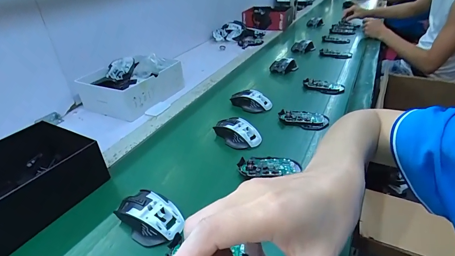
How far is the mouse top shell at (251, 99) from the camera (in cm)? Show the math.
Edge pixels: (232, 94), (271, 109)
True size: about 11.0 cm
Apparent size = sqrt((271 - 232)^2 + (109 - 94)^2) = 42 px
Focal length: about 270 px
Depth = focal length * true size / apparent size = 270 * 11.0 / 42 = 70.7 cm
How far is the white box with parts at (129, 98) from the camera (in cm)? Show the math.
Edge pixels: (83, 106), (181, 64)
True size: about 32.2 cm
Apparent size = sqrt((181 - 83)^2 + (106 - 64)^2) = 107 px
Depth = focal length * true size / apparent size = 270 * 32.2 / 107 = 81.3 cm
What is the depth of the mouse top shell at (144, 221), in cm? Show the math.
Edge pixels: (135, 194), (170, 241)
True size: about 9.1 cm
Apparent size = sqrt((170 - 135)^2 + (241 - 194)^2) = 59 px
Depth = focal length * true size / apparent size = 270 * 9.1 / 59 = 41.6 cm
